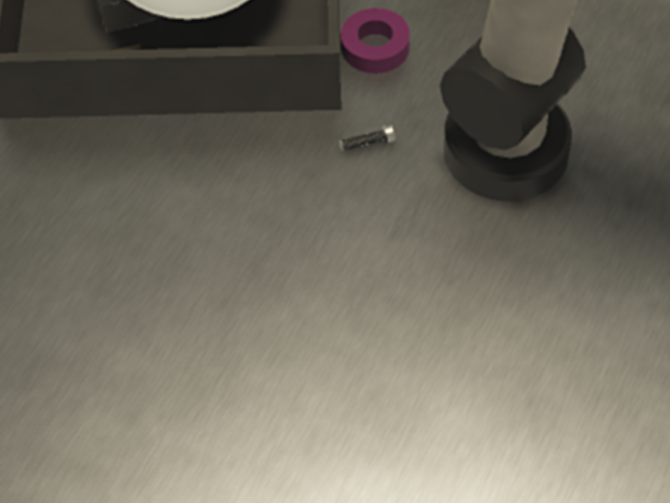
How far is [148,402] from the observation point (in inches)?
51.26

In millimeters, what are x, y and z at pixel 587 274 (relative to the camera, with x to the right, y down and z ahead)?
(207, 19, 1359)

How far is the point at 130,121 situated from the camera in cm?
146.3

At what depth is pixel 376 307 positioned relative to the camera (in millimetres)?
1346

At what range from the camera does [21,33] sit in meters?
1.52

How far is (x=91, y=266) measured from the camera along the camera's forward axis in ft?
4.52

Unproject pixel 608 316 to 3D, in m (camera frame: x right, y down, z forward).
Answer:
(0.220, 0.052, 1.335)

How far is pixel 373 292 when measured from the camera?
1355 mm

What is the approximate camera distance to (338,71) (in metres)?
1.42

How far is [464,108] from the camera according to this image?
4.409 feet

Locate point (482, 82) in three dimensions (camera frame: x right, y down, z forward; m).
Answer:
(0.115, -0.133, 1.302)

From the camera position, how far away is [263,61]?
1410mm
